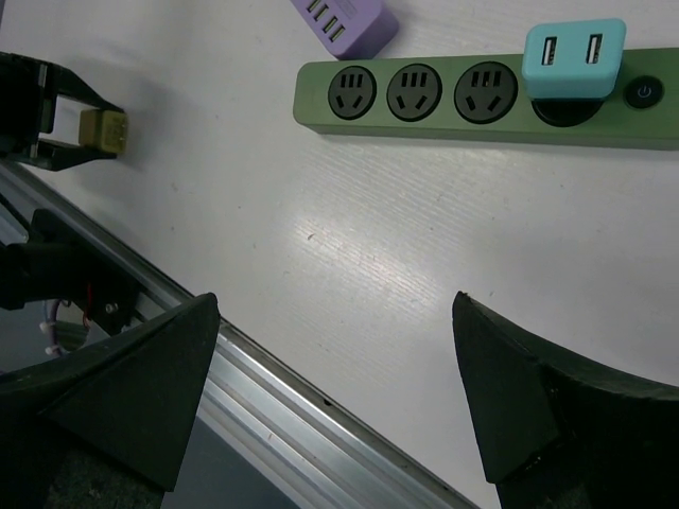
Suppose you drive the end effector forward by 48 cm. Would you still come up short of the purple power strip?
No.
How far do I need to slide sideways to line up with the purple power strip?
Right: 0.9 cm.
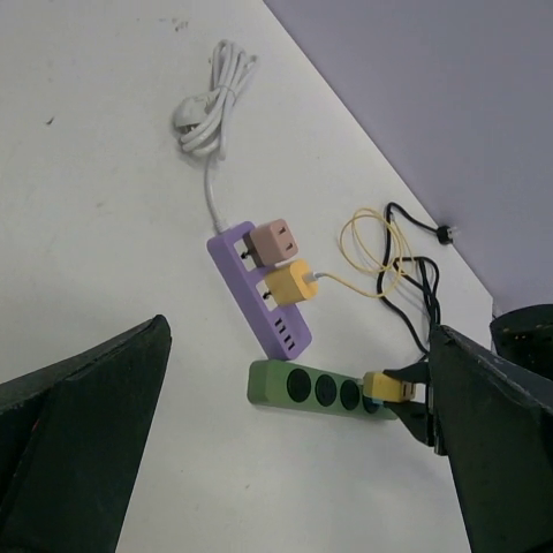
Suppose you drive the end effector forward by 10 cm. Would you still come up short of the green power strip seen at column 283, row 385?
Yes.
How far do I need to slide sideways to line up with the purple power strip seen at column 280, row 331?
Left: 3.6 cm.
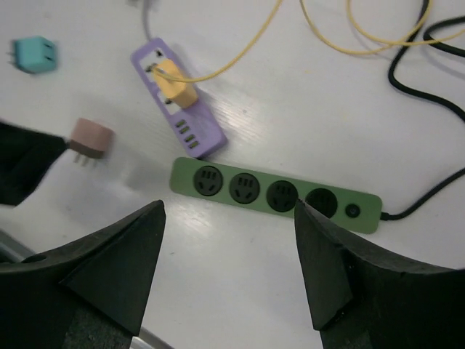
Suppose you drive the end effector forward by 40 cm. Would you still come up short of the purple power strip?
No.
How far do I need to slide sideways to line up with the purple power strip?
Left: 4.7 cm.
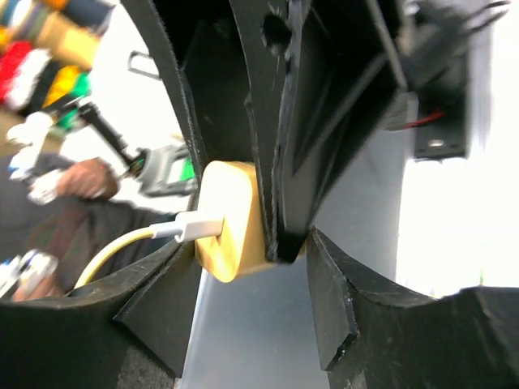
How far do I need to slide sideways to line up with the brown adapter seen at column 231, row 255?
Left: 0.6 cm.
